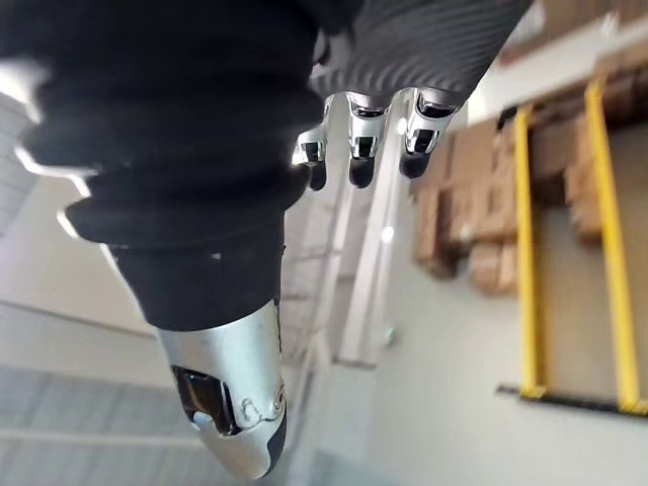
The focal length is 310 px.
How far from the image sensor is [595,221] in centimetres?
115.1

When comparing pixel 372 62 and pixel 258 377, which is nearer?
pixel 372 62

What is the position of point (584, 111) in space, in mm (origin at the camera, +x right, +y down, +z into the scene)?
(1090, -578, 1241)

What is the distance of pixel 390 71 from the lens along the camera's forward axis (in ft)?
0.293

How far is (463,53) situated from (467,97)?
0.073 meters

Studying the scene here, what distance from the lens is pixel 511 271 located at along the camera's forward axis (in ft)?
4.509

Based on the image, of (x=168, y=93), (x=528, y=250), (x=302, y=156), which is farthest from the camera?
(x=528, y=250)

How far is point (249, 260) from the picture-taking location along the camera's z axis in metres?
0.067

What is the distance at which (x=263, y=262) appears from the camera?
0.071 metres

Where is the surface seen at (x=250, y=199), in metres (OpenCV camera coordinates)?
(-0.012, -0.010, 0.058)

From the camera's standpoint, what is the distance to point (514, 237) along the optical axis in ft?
4.490

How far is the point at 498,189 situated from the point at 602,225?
0.404m

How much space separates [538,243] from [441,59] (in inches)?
63.50

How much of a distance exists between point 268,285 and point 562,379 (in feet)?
5.235

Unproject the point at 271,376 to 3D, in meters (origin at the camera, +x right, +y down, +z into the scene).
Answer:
(-0.018, 0.050, 0.126)

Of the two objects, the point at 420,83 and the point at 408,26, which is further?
the point at 420,83

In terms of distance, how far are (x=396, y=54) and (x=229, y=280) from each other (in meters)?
0.073

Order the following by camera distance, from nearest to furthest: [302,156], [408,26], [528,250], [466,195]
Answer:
[408,26]
[302,156]
[528,250]
[466,195]

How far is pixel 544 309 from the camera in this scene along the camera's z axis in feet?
4.316

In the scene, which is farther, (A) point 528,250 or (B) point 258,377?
(A) point 528,250

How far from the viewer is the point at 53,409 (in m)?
1.616

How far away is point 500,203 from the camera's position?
54.80 inches
